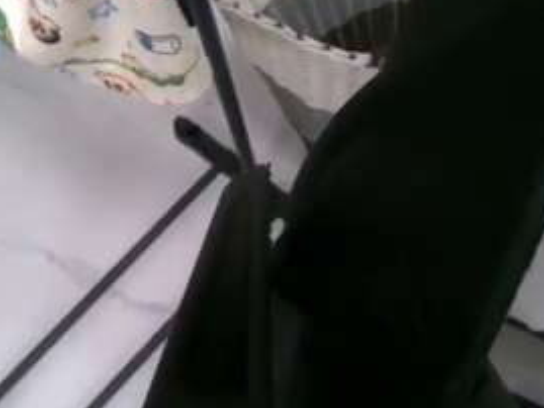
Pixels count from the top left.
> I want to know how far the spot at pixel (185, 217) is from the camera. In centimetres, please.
about 119.5 centimeters
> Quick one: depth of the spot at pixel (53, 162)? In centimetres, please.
about 127.3 centimeters
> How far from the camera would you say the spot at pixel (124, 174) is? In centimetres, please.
about 124.8 centimeters
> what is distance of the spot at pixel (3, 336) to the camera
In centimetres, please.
about 112.7 centimeters
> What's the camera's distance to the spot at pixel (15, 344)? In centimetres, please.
about 112.0 centimeters
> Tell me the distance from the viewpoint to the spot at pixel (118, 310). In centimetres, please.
about 112.6 centimeters
